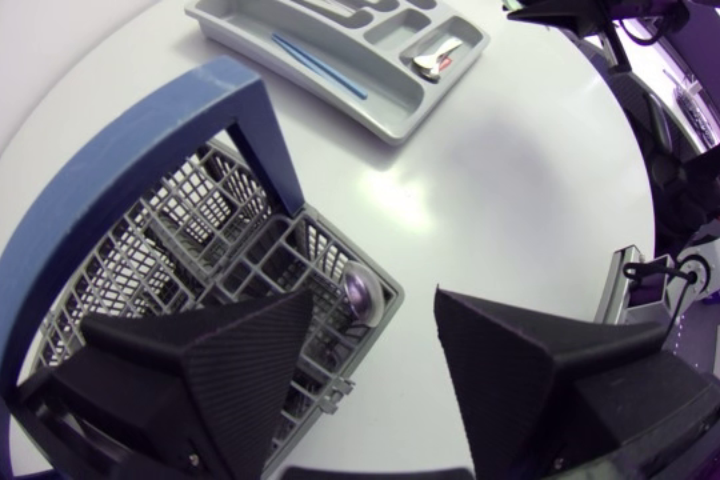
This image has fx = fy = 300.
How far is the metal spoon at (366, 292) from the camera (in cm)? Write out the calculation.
Actual size ≈ 1.5 cm
Edge pixels: (346, 301), (381, 286)
Size in the image = √((381 − 346)² + (301 − 286)²) = 38 px
Distance = focal length × actual size / size in the image = 300 × 1.5 / 38 = 11.8 cm
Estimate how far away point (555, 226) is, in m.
0.315
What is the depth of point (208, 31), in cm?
30.6
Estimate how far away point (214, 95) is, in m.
0.052
